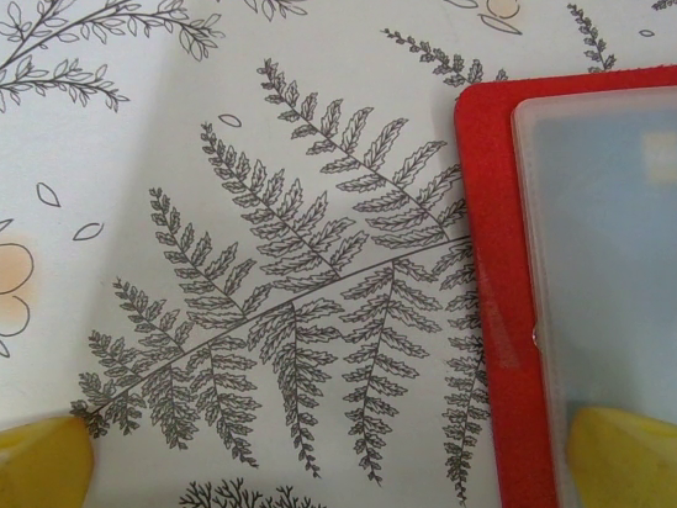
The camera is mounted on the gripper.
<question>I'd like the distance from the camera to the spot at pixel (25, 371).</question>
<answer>97 mm</answer>
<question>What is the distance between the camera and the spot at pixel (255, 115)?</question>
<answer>106 mm</answer>
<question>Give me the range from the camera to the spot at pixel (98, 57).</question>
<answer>106 mm</answer>
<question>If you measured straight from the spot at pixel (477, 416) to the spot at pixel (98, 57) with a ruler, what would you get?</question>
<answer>114 mm</answer>
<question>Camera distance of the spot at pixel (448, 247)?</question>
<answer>105 mm</answer>
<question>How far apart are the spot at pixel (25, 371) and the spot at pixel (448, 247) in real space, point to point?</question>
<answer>93 mm</answer>
